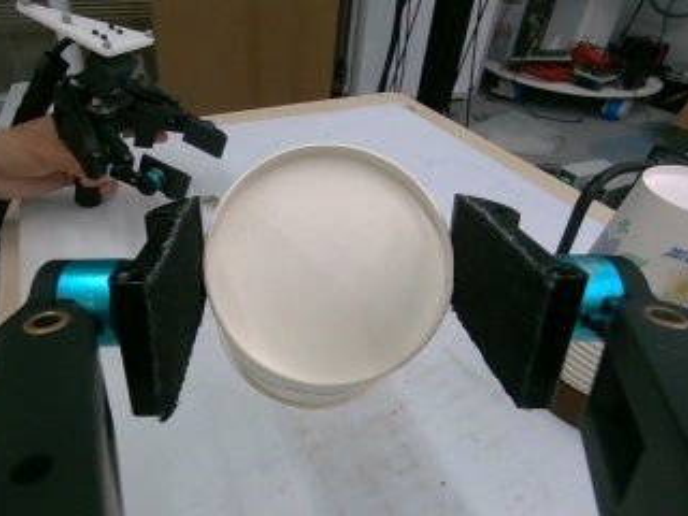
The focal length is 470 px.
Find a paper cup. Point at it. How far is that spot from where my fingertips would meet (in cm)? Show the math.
Where the fingertips would meet: at (326, 284), depth ≈ 11.2 cm
Paper cup: at (327, 280), depth ≈ 10.3 cm
Ahead = object depth − fingertip depth = 10.3 − 11.2 = -0.9 cm
Right of the fingertips ≈ 0.0 cm
Down from the fingertips ≈ -0.1 cm
Total distance = √(ahead² + right² + down²) = √((-0.9)² + 0.0² + (-0.1)²) = 0.9 cm
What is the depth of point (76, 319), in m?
0.070
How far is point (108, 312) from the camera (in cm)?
7.9
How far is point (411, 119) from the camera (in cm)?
64.3
